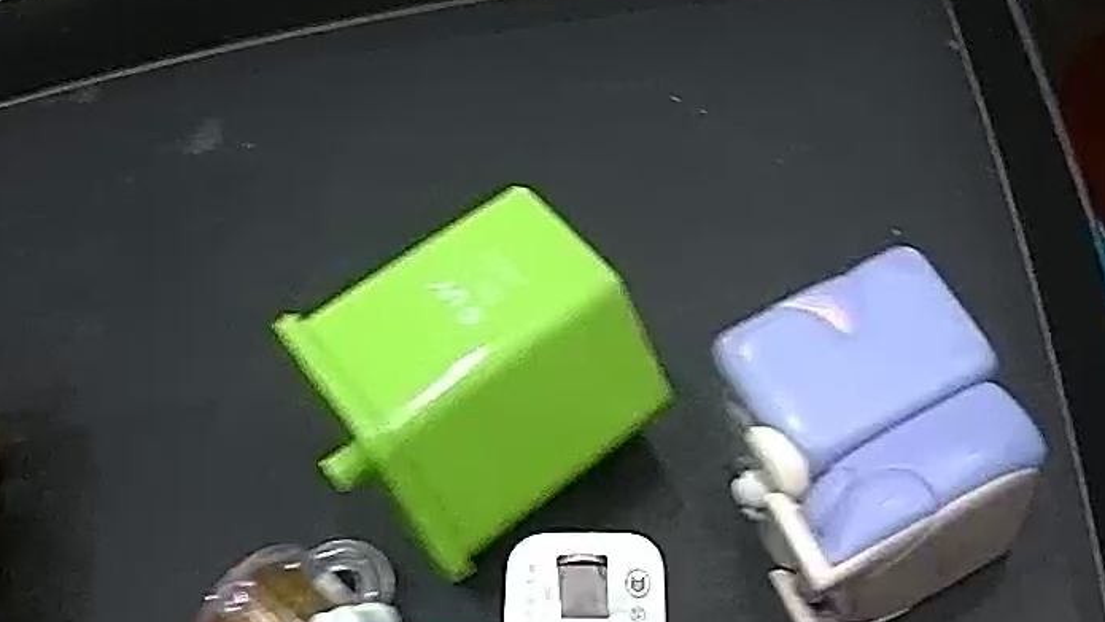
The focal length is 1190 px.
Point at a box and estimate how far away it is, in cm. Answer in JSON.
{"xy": [488, 363], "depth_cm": 18.5}
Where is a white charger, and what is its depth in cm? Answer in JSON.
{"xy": [585, 600], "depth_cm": 12.6}
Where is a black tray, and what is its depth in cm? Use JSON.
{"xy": [735, 54], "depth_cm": 26.9}
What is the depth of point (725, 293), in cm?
23.8
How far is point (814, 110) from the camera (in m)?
0.258
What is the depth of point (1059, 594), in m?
0.199
